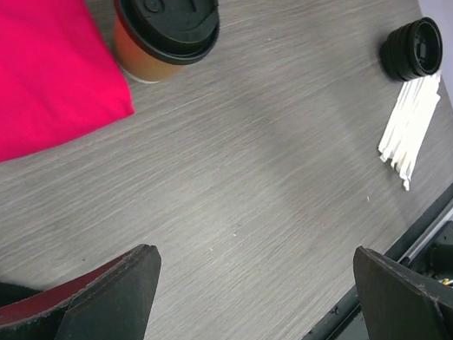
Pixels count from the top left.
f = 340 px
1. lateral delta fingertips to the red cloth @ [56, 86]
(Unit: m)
0.17 m left
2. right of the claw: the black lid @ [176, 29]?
nope
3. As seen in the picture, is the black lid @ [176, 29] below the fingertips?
nope
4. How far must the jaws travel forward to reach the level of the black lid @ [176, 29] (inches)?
approximately 8 in
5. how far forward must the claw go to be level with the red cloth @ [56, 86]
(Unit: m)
approximately 0.19 m
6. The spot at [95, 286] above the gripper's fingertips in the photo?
nope
